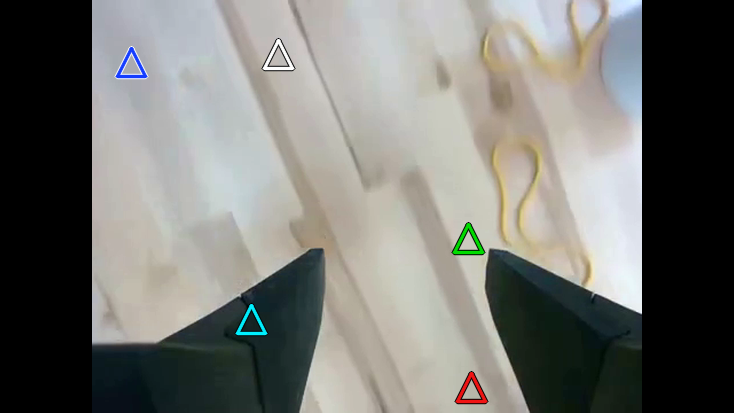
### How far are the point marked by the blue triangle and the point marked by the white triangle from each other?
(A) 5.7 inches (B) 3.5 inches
B

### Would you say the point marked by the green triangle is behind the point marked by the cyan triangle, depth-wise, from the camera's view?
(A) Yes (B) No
A

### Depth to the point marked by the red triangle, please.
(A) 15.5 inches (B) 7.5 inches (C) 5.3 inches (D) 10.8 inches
D

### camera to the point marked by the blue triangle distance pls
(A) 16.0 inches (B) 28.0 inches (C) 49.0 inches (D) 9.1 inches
D

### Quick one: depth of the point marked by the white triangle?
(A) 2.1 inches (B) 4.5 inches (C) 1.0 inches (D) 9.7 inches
D

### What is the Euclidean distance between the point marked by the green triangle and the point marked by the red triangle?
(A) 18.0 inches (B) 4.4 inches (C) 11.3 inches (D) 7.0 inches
B

